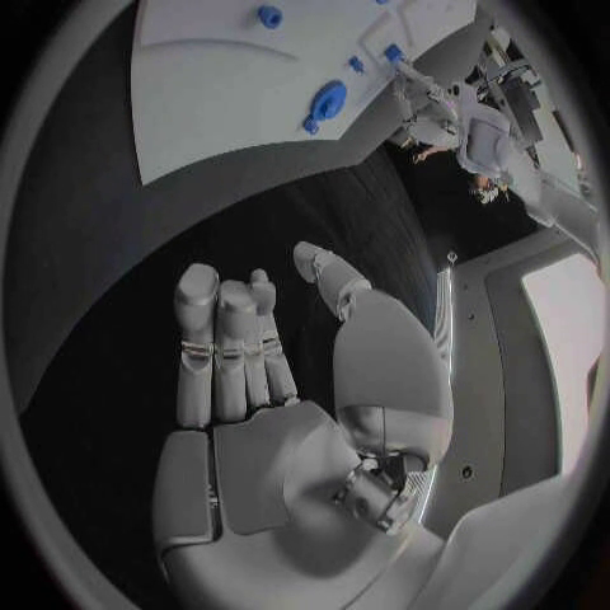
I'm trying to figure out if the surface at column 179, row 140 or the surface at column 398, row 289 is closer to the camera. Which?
The surface at column 179, row 140
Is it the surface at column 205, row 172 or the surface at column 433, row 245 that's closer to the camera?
The surface at column 205, row 172
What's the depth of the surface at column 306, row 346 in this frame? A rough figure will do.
About 62cm
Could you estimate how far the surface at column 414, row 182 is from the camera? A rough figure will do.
About 239cm
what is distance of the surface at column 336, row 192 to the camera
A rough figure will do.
About 103cm
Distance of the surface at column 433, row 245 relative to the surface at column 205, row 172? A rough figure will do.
About 381cm
